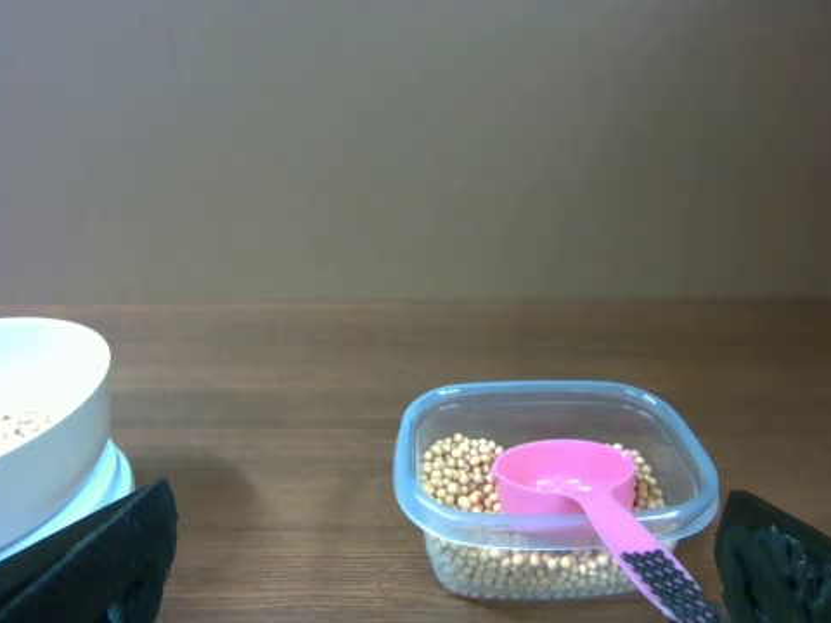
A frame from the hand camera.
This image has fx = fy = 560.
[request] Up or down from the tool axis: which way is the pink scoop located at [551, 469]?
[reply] Down
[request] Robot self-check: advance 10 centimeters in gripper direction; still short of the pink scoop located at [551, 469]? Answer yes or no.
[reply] Yes
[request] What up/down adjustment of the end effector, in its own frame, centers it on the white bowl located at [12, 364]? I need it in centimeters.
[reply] Down 10.4 centimeters
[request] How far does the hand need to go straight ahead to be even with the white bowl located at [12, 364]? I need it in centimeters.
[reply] 22.9 centimeters
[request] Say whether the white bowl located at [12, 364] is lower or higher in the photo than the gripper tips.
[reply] Higher
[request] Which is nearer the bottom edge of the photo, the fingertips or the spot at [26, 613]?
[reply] The spot at [26, 613]
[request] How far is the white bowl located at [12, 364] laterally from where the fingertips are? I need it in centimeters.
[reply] Left 27.4 centimeters
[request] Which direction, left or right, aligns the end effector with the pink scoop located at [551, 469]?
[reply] Right
